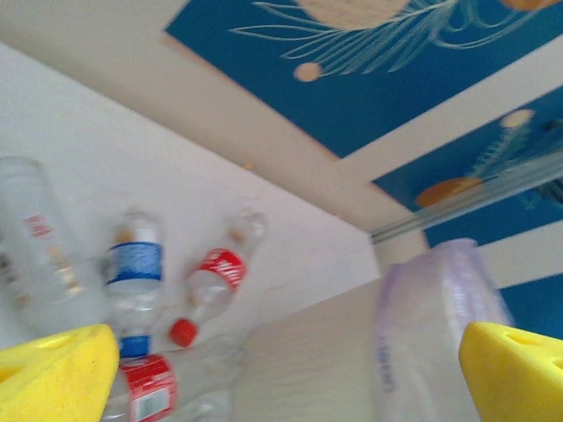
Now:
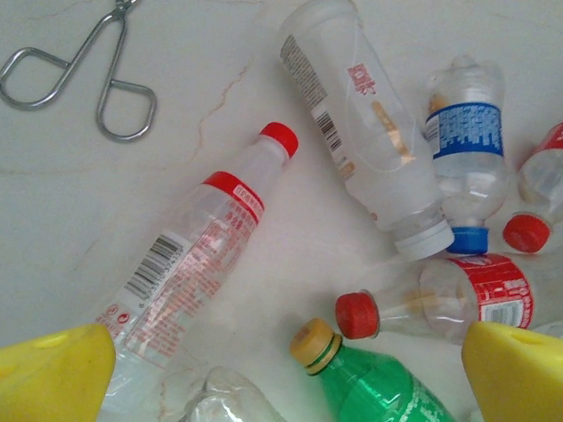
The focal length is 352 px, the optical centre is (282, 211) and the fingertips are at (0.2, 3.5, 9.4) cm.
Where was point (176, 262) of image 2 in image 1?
out of view
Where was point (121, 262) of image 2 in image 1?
out of view
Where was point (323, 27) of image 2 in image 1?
[5, 183]
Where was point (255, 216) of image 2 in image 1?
out of view
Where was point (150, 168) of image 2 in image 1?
out of view
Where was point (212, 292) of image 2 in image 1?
out of view
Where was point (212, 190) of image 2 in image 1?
out of view
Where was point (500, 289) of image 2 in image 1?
[150, 383]
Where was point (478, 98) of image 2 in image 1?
[144, 238]
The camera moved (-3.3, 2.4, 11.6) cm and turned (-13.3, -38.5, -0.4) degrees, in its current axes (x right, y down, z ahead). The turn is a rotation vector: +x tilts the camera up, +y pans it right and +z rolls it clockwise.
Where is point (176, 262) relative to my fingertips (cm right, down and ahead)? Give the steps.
Match in image 1: out of view, so can't triangulate
Depth ≈ 19.0 cm
Right of the camera = (x − centre x) × depth ÷ focal length = (176 − 282) × 19.0 ÷ 352 = -5.7 cm
Down from the camera = (y − centre y) × depth ÷ focal length = (262 − 211) × 19.0 ÷ 352 = 2.8 cm
From the fingertips = (right, down, depth) − fingertips = (-5.7, 2.8, 19.0) − (0.2, 3.5, 9.4) = (-5.9, -0.7, 9.6) cm
Would the fingertips close on that exact spot? no
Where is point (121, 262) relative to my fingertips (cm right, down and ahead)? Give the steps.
Match in image 1: out of view, so can't triangulate
Depth ≈ 23.6 cm
Right of the camera = (x − centre x) × depth ÷ focal length = (121 − 282) × 23.6 ÷ 352 = -10.8 cm
Down from the camera = (y − centre y) × depth ÷ focal length = (262 − 211) × 23.6 ÷ 352 = 3.4 cm
From the fingertips = (right, down, depth) − fingertips = (-10.8, 3.4, 23.6) − (0.2, 3.5, 9.4) = (-11.0, -0.1, 14.2) cm
Would the fingertips close on that exact spot? no
